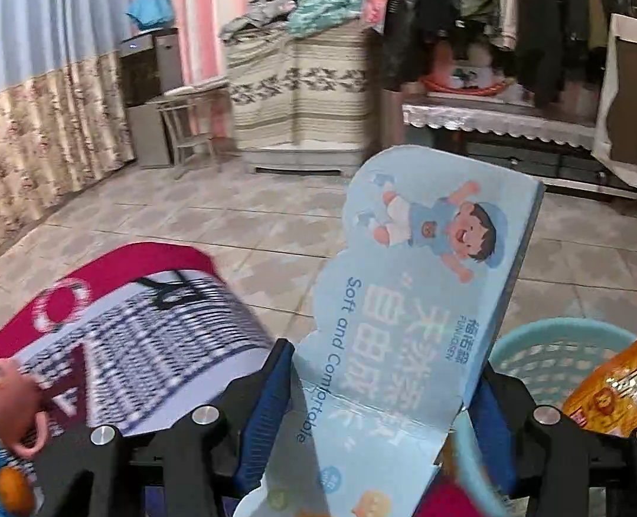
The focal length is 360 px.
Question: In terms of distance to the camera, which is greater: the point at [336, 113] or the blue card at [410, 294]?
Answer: The point at [336, 113].

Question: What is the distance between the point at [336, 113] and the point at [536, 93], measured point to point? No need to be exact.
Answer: Roughly 1.0 m.

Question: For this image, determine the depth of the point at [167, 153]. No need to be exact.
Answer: Roughly 2.4 m.

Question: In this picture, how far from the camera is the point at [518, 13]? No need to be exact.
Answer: Roughly 1.1 m.

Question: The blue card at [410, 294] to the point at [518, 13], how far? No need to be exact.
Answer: Roughly 1.7 m.

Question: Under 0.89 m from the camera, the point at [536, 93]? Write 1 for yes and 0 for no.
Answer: 0

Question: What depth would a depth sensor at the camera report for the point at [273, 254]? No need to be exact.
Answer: Roughly 1.4 m.

